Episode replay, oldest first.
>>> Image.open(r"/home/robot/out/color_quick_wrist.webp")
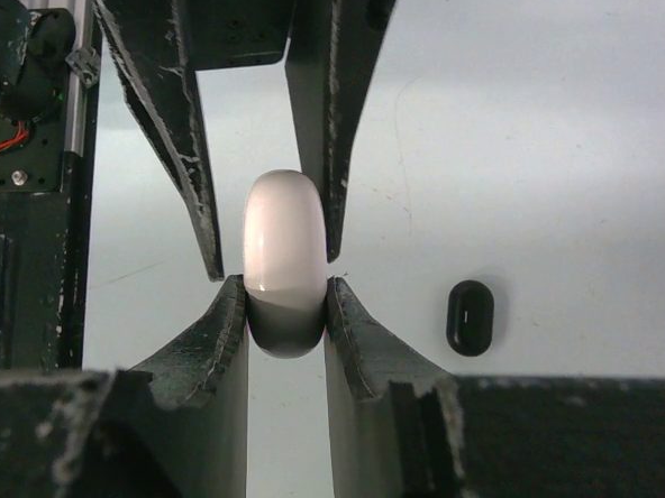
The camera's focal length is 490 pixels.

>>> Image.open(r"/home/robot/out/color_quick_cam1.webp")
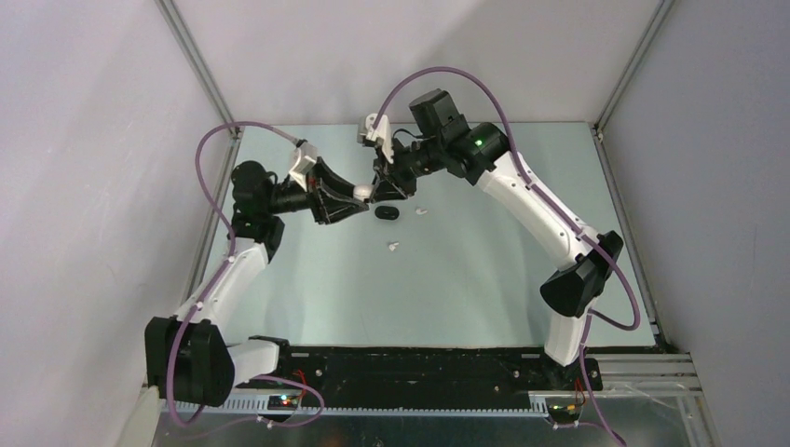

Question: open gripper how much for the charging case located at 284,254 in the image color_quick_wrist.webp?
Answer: 2.2 centimetres.

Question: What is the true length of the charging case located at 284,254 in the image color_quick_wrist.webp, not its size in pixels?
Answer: 5.2 centimetres.

